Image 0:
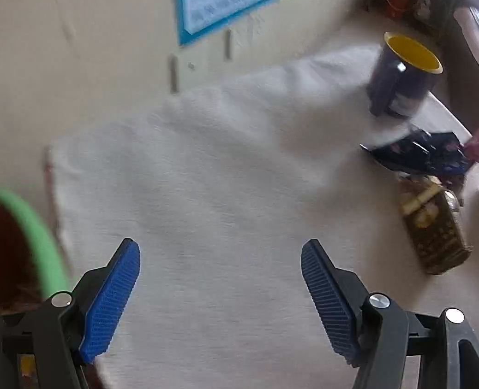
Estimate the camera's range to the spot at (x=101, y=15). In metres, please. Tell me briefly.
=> Maybe 0.281 m.
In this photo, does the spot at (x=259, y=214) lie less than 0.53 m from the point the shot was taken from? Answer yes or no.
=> yes
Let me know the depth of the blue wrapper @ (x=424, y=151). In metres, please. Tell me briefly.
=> Looks like 0.236 m.
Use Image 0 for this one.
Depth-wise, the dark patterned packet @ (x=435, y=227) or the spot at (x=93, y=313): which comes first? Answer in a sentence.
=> The spot at (x=93, y=313) is nearer.
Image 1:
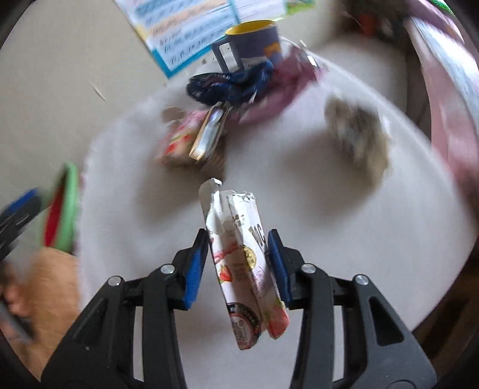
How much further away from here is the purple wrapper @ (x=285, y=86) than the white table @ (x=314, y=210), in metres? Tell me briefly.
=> Just about 0.035 m.
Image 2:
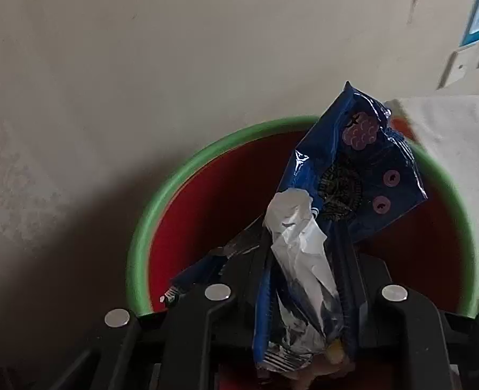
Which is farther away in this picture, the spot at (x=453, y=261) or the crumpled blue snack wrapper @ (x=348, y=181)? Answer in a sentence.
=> The spot at (x=453, y=261), it's more distant.
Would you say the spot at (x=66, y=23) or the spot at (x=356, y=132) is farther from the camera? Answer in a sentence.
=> My answer is the spot at (x=66, y=23).
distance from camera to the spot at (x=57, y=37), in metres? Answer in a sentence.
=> Its depth is about 0.172 m.
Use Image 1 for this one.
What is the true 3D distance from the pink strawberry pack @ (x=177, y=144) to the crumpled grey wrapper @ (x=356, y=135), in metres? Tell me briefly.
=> About 0.176 m, straight-line.
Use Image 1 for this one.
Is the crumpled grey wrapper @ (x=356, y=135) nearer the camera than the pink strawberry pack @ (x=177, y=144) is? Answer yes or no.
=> yes
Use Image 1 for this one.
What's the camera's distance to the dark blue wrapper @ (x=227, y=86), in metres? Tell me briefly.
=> Close to 0.198 m.
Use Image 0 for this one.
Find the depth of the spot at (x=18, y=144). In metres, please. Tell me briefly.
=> Estimated at 0.280 m.
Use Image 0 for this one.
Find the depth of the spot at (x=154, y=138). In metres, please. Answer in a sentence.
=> I'd estimate 0.272 m.
